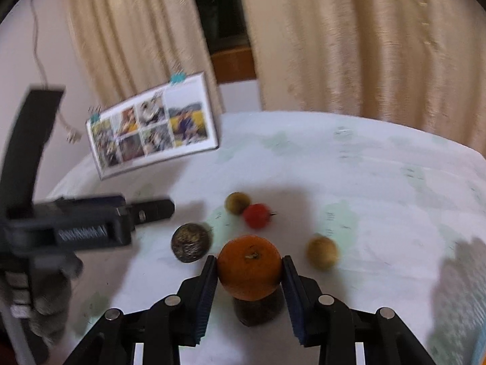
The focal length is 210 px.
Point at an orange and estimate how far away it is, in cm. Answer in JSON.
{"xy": [248, 260], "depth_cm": 10.4}
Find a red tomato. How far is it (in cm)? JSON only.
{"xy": [258, 214], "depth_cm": 19.6}
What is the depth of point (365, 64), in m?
0.40
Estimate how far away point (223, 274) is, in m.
0.11
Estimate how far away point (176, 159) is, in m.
0.35
